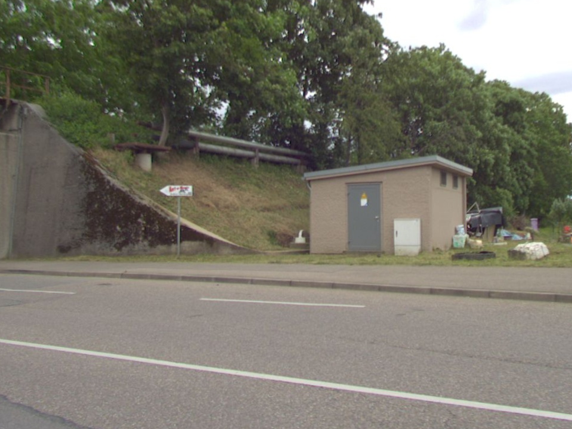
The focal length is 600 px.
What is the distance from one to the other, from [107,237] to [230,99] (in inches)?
319

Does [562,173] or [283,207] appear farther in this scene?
[562,173]

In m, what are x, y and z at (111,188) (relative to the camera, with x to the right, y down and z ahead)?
(-5.79, -0.86, 19.96)

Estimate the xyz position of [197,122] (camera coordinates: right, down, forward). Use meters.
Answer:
(-3.53, -3.60, 24.00)

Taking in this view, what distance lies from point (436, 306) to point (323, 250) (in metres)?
11.5

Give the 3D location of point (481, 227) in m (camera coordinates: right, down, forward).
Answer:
(11.65, 0.75, 35.09)

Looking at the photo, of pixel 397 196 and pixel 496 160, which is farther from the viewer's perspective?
pixel 496 160

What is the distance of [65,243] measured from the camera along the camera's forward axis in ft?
66.1

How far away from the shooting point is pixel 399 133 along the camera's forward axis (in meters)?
30.5

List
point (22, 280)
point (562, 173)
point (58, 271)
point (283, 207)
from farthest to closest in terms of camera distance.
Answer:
1. point (562, 173)
2. point (283, 207)
3. point (58, 271)
4. point (22, 280)

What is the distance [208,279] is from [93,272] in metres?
4.92

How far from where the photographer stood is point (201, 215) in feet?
71.3

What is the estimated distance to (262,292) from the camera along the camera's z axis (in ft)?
39.2

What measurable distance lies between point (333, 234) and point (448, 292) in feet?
35.1

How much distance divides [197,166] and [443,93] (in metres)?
24.8

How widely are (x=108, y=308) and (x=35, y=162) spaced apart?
12.7 metres

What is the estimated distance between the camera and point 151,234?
19.6 m

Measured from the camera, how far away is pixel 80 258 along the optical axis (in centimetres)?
1996

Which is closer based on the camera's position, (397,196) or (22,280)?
(22,280)

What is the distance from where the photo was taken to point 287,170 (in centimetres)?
3479

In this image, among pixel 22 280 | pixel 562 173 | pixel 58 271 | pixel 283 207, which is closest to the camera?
pixel 22 280

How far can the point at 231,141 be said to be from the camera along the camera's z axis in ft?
106

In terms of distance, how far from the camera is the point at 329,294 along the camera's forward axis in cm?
1109
